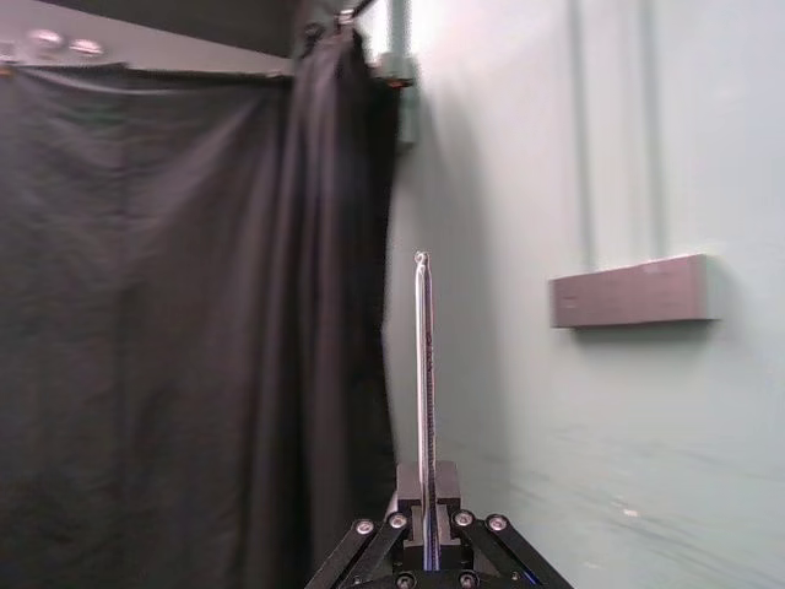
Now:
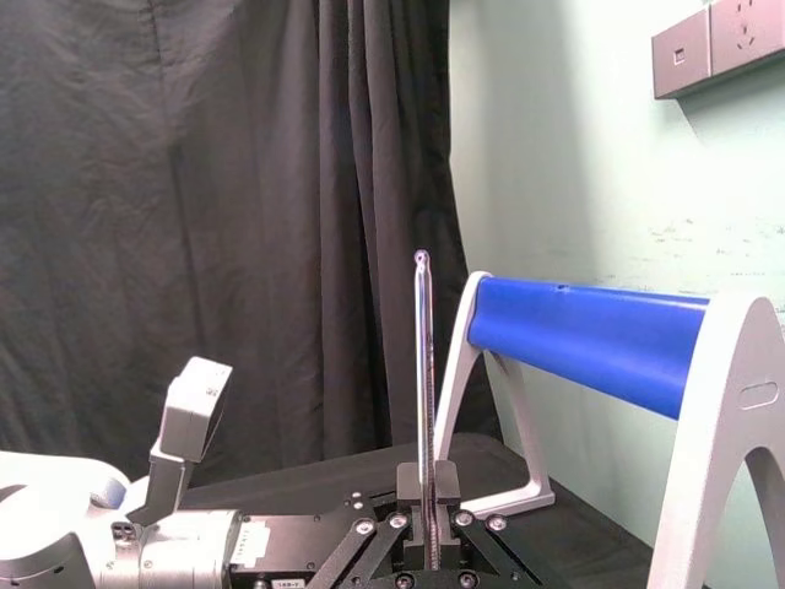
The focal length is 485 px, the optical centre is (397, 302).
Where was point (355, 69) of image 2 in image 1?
[308, 252]
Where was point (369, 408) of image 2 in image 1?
[290, 572]
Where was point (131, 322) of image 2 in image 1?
[43, 464]
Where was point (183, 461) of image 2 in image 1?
out of view
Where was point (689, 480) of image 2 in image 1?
out of view
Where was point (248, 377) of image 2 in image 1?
[164, 526]
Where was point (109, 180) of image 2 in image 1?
[49, 318]
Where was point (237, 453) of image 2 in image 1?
out of view
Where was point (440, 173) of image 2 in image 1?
[375, 346]
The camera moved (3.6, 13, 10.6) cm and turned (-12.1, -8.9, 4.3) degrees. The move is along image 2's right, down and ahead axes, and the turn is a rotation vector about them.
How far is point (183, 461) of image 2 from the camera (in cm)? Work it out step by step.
Same point in image 1: out of view, so can't triangulate
Depth by eye ~ 26.1 cm
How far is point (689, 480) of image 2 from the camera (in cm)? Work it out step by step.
Same point in image 1: out of view, so can't triangulate
Depth by eye ~ 24.6 cm
